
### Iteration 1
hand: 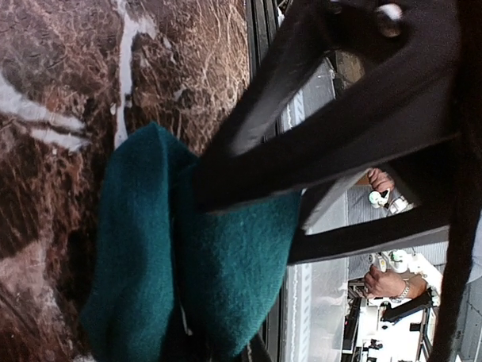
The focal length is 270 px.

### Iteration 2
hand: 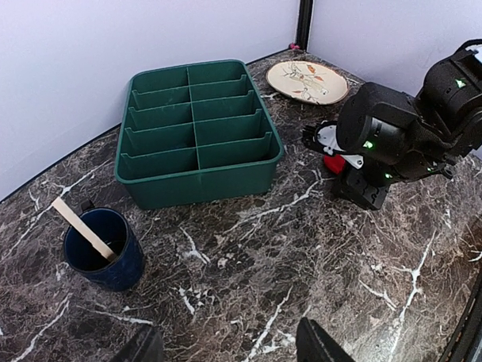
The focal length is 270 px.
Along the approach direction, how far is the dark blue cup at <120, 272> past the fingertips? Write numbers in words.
Seventeen centimetres.
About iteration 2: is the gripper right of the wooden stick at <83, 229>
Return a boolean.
True

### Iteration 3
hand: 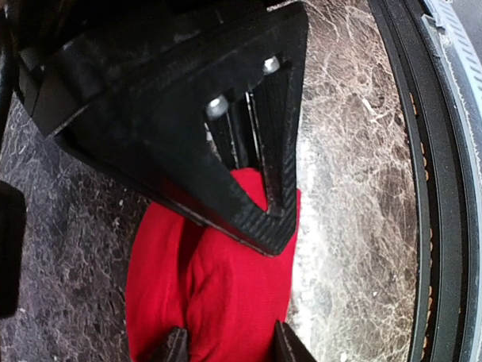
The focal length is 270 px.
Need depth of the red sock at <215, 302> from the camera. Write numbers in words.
Eight centimetres.
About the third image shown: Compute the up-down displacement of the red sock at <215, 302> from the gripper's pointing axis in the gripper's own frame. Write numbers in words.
Up two centimetres.

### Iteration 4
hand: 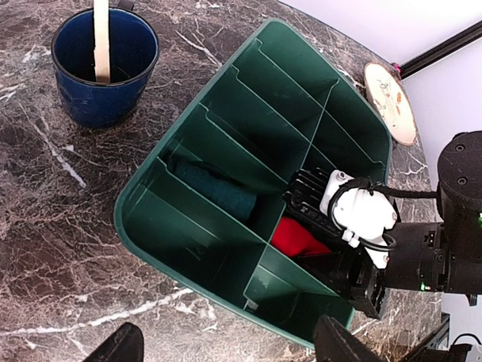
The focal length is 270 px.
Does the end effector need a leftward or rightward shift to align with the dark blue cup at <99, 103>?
Left.
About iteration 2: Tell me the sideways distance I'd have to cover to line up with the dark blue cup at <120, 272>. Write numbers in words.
Left twelve centimetres.
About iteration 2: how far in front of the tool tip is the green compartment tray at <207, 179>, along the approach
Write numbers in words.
Twenty-eight centimetres.
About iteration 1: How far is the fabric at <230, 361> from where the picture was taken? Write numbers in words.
Seven centimetres.
